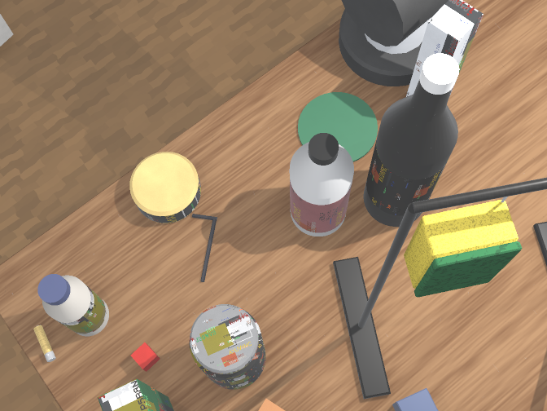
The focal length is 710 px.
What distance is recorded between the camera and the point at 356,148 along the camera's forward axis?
2.978 feet

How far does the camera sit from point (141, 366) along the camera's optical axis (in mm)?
803

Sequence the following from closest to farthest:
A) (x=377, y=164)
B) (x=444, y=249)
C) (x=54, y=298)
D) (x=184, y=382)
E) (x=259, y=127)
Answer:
1. (x=444, y=249)
2. (x=54, y=298)
3. (x=377, y=164)
4. (x=184, y=382)
5. (x=259, y=127)

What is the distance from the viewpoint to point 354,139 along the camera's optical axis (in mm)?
912

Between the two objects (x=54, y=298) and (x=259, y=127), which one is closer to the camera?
(x=54, y=298)

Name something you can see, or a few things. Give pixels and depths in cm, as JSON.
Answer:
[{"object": "battery", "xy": [44, 343], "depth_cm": 82.6}, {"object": "jar", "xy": [228, 346], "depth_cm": 69.9}, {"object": "bottle", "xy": [413, 143], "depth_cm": 68.3}, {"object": "coaster", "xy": [340, 122], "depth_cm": 92.1}]

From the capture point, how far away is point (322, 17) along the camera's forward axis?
2092 mm

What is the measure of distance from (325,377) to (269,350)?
0.070 meters

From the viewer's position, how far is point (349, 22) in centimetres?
93.6

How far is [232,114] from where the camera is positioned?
3.064 ft

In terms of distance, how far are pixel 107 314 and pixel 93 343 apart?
0.038 m

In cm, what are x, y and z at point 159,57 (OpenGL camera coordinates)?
(-32.9, 42.9, -206.3)

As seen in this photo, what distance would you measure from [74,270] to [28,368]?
3.353ft

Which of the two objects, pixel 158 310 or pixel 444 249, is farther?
pixel 158 310

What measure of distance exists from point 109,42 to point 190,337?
156.2cm

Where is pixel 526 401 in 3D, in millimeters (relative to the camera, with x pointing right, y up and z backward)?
(278, -216, -800)

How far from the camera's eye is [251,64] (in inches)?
80.48

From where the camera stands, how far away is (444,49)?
29.92 inches
